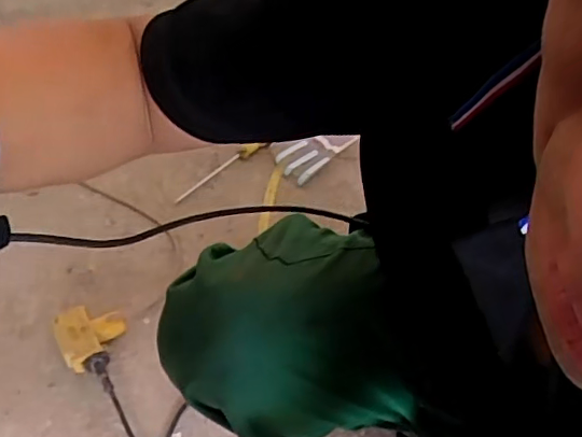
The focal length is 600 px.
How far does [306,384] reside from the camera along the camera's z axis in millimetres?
422

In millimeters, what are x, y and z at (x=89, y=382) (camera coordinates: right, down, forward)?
(-263, 215, 789)

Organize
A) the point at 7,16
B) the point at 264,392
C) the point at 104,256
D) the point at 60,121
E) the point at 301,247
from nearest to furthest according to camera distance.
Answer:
the point at 60,121 < the point at 264,392 < the point at 301,247 < the point at 104,256 < the point at 7,16

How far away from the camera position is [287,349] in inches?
16.30

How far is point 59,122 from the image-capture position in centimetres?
30.3

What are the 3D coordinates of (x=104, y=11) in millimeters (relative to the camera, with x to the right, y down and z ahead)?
(-430, -477, 1388)

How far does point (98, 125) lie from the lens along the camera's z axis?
0.326 meters

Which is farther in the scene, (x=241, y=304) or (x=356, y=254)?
(x=356, y=254)

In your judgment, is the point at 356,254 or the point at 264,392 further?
the point at 356,254

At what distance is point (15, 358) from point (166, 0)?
81.3cm

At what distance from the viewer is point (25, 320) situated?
84.5 centimetres

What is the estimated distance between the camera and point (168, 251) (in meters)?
0.916

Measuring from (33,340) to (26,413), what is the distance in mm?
100

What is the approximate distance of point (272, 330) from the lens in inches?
16.22

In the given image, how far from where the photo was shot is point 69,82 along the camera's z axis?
1.044 feet

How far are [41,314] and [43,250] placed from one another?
97 millimetres

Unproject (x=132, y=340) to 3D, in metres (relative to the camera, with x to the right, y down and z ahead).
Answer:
(-0.218, 0.167, 0.825)

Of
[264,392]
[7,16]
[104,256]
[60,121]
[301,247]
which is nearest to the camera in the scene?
[60,121]

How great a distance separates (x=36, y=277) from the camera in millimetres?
874

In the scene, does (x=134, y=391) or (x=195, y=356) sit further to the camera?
(x=134, y=391)

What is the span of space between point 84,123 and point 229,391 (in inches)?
7.95

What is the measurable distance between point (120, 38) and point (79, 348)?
0.543 m

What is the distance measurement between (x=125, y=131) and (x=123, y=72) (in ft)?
0.108
